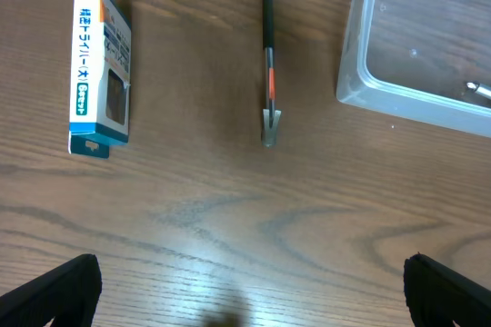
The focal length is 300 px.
Identify whether the end effector should move up or down in the wrist image to point at the blue-and-white box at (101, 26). -> Up.
To get my fingers lined up with the blue-and-white box, which way and how far do I move sideways? In m, please. -> Left: 0.14 metres.
Question for the scene: gripper goes 0.1 metres ahead in its facing direction — is the blue-and-white box still beyond it? -> Yes.
